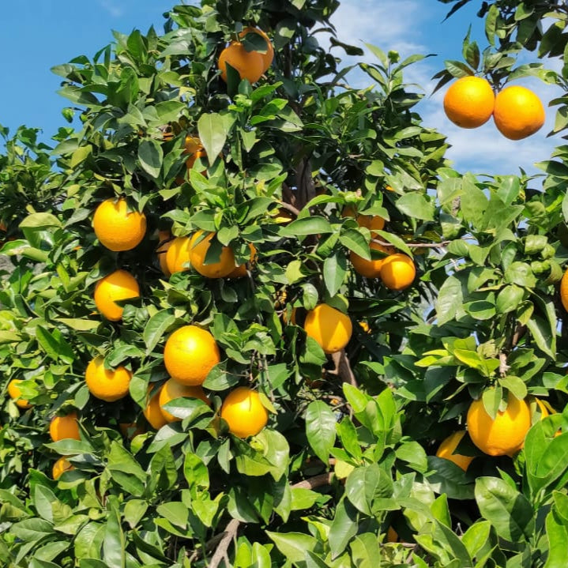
The segment joining point (135, 189) and the pair of oranges seen at (501, 106) has a length of 0.55 metres.
Measured point to point, the orange fruit seen at (499, 426) and the green leaf seen at (505, 509) are 0.12 metres apart.
The camera sees the pair of oranges seen at (501, 106) at a depth of 1.48 metres.
Looking through the camera, the orange fruit seen at (499, 426) is about 1.22 metres away.
